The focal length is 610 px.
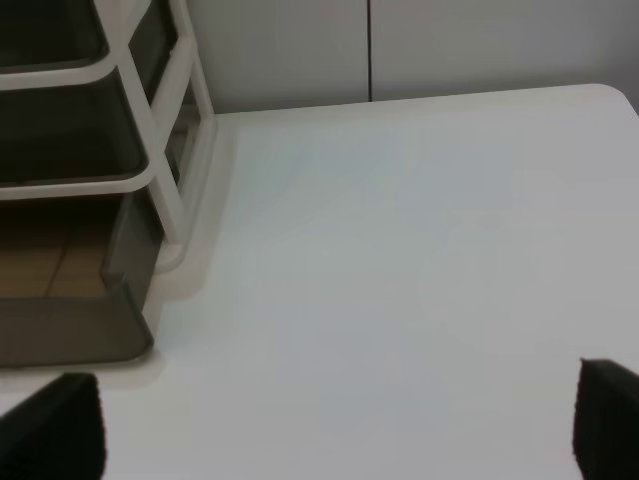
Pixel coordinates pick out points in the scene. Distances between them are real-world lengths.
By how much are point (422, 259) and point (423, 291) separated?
0.122 feet

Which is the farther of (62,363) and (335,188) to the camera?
(335,188)

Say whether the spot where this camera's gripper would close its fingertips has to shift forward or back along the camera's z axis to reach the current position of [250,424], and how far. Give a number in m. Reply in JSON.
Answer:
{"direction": "forward", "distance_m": 0.297}

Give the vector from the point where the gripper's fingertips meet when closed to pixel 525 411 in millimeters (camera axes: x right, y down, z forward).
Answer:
(135, 85, 292)

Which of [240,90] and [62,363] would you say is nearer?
[62,363]

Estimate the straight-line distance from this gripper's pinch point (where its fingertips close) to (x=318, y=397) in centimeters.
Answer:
31.8

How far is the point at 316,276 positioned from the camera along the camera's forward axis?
1.688 ft

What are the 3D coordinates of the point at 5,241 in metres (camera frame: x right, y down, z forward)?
(-0.272, 0.000, 0.529)

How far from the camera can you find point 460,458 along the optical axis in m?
0.39

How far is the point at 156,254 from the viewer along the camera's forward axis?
0.52 metres

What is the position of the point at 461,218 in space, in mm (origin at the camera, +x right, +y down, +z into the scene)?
(128, -21, 558)

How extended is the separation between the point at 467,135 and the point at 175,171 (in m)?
0.31

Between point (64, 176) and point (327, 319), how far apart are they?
228mm

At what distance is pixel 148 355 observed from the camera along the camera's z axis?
0.46 m

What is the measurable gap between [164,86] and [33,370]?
264mm

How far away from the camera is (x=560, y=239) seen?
1.735ft

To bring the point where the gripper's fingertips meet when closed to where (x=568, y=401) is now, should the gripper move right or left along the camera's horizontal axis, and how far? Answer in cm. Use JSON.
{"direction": "right", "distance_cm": 4.2}

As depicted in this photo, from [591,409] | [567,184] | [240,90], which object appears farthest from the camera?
[240,90]

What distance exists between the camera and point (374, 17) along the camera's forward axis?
694mm

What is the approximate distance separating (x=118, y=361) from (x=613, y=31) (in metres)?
0.64

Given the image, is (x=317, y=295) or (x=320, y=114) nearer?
(x=317, y=295)

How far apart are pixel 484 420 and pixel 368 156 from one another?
1.057 feet

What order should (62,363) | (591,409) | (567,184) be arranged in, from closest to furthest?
(591,409) < (62,363) < (567,184)

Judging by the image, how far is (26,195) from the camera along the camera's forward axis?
46.0cm

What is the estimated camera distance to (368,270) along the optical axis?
0.52 meters

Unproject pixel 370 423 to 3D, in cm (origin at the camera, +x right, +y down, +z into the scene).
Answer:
(3.3, 12.3, 41.2)

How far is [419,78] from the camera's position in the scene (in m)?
0.74
